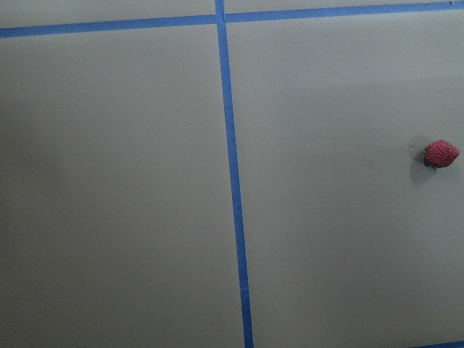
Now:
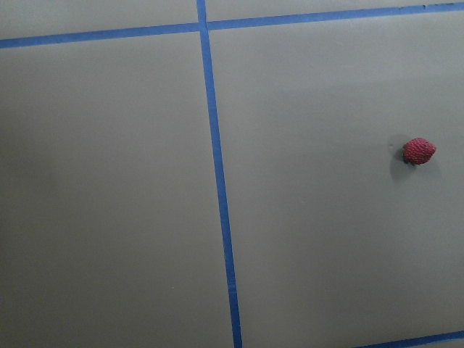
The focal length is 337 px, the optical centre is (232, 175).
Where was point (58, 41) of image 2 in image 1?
[68, 31]
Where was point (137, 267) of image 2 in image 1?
[147, 267]
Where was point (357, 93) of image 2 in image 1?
[378, 92]
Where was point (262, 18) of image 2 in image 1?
[282, 11]
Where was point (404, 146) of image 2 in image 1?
[426, 149]
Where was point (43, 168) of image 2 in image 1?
[52, 163]
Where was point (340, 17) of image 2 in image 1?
[363, 12]
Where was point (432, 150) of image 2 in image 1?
[456, 153]
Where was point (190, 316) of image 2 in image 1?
[200, 319]
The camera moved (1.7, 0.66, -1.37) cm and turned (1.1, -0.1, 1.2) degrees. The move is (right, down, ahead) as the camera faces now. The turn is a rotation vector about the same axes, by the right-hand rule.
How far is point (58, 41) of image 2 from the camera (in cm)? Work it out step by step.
Same point in image 1: (68, 31)
Lens distortion: small
Corrected for the turn = (68, 31) rotated by (-1.1, 0.1, -1.2) degrees = (67, 42)
Disparity in x = 67 - 58 = 9 px, too small to triangulate
Estimated depth ≈ 37.3 cm
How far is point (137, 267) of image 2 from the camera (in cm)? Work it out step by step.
Same point in image 1: (147, 267)
Lens distortion: small
Corrected for the turn = (147, 267) rotated by (-1.1, 0.1, -1.2) degrees = (149, 276)
Disparity in x = 149 - 137 = 12 px
Pixels from centre = 149 - 232 = -83 px
Depth = (focal length * move right - pixels from centre * move ahead) / disparity = (337 * 1.7 - (-83) * (-1.37)) / 12 = (572.9 - 113.71) / 12 = 459.19 / 12 = 38.3 cm
